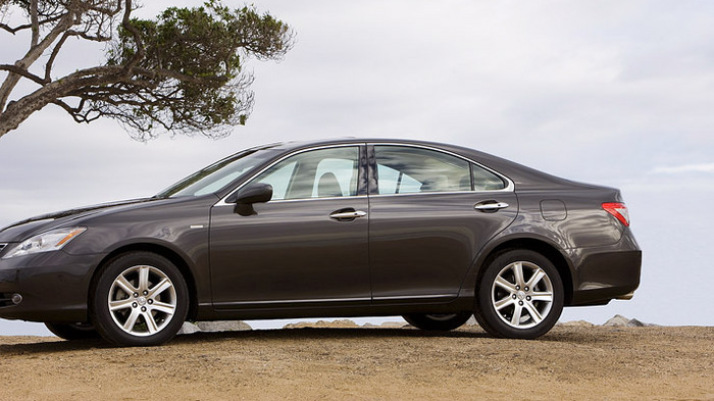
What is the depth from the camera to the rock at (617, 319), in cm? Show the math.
Edge pixels: (602, 324), (628, 325)
True span across the line of sight ~ 37.7 cm
Span in pixels = sqrt((628 - 602)**2 + (325 - 324)**2) = 26 px
Focal length ~ 970 px
Depth = focal length * true span / span in pixels = 970 * 37.7 / 26 = 1406.5 cm
